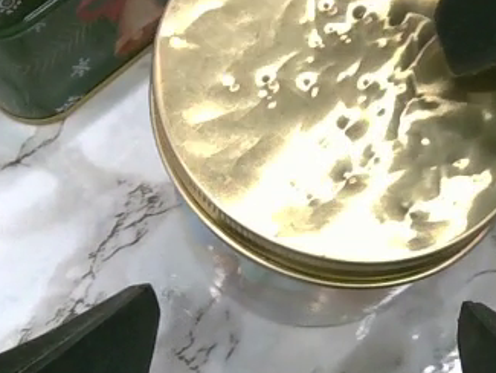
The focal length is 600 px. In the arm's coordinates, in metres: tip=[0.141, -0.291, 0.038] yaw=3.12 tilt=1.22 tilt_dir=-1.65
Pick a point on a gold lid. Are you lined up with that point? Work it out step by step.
Gold lid: pixel (318, 130)
Going straight down, the gripper lands at: (299, 319)
Error right in the image ≈ -0.002 m
Error up in the image ≈ 0.029 m
Image right, in the arm's axes = (cos(yaw), sin(yaw)) = (cos(3.12), sin(3.12)) = (-1.000, 0.022)
Image up, in the arm's axes = (-sin(yaw), cos(yaw)) = (-0.022, -1.000)
Move = error right × image right + error up × image up = -0.002 × (-1.000, 0.022) + 0.029 × (-0.022, -1.000) = (0.001, -0.029) m
Target = tip + move = (0.141, -0.291) + (0.001, -0.029) = (0.142, -0.320) m
Distance to move = √(0.001² + (-0.029)²) = 0.029 m
Lined up (within 0.02 m)? 0.029 ≥ 0.02, so no
